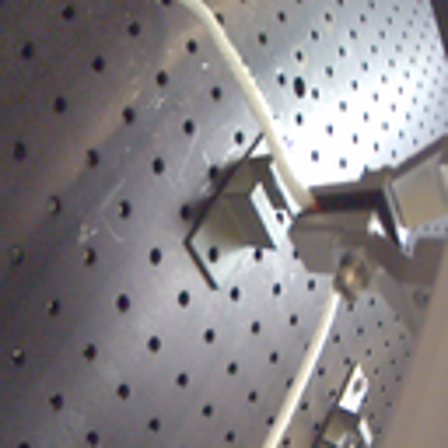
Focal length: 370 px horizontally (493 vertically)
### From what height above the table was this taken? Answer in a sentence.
It's 16.8 cm up.

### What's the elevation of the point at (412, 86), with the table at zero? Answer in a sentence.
It's 0.0 cm up.

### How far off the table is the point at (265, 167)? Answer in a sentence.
Its height is 2.2 cm.

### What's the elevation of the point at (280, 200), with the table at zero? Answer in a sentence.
It's 2.3 cm up.

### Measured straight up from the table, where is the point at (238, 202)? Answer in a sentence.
Its height is 1.7 cm.

